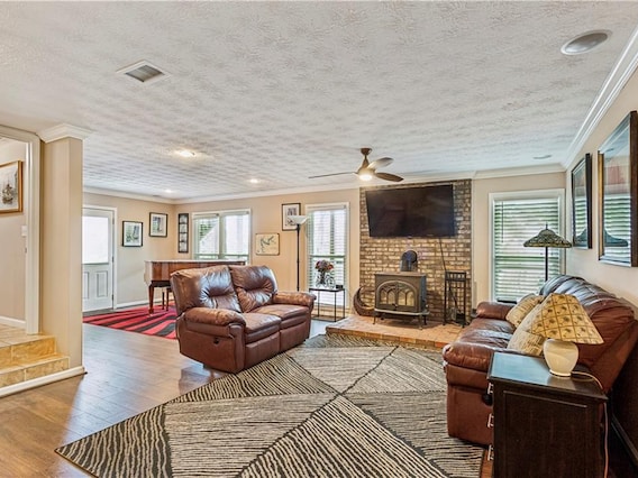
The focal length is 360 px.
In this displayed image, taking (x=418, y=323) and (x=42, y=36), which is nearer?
(x=42, y=36)

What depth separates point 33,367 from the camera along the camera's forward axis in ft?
11.2

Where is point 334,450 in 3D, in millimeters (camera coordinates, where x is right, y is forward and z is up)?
(97, 2290, -1336)

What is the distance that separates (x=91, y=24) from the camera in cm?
187

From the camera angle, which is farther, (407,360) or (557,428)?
(407,360)

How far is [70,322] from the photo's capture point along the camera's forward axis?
3663 mm

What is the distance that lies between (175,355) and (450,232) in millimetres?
4243

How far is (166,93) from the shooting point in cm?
276

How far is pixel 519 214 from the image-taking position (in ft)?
17.4

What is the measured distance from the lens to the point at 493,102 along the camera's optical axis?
115 inches

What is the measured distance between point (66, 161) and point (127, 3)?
100 inches

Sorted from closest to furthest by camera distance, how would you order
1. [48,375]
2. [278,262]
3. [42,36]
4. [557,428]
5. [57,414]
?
[557,428] < [42,36] < [57,414] < [48,375] < [278,262]

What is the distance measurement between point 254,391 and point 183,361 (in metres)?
1.26

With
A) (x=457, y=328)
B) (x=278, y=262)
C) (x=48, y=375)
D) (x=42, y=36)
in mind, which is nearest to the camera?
(x=42, y=36)

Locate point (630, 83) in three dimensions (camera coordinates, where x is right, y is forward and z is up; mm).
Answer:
(1984, 2286, 990)

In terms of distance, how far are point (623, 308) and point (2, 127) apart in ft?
16.8

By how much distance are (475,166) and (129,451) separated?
5.09 metres

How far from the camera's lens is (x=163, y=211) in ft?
28.0

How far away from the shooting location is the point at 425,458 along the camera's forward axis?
2.20 metres

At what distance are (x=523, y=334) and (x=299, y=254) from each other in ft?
16.4

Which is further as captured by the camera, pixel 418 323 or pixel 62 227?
pixel 418 323

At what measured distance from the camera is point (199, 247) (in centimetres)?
847

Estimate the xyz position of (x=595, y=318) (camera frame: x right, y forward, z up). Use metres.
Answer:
(1.53, 1.99, -0.44)
